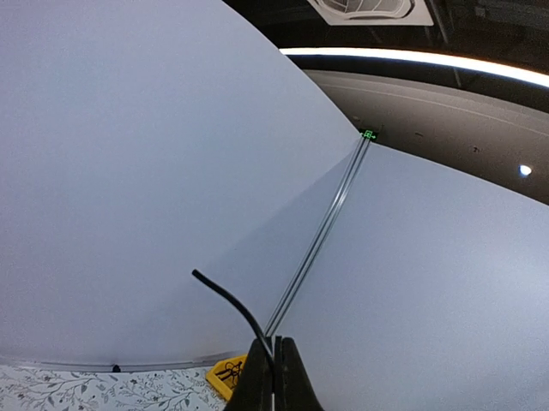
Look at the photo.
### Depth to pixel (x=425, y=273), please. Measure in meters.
about 0.77 meters

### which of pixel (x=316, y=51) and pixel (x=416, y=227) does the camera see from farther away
pixel (x=316, y=51)

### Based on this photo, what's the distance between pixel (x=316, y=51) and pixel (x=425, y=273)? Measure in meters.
about 2.40 meters

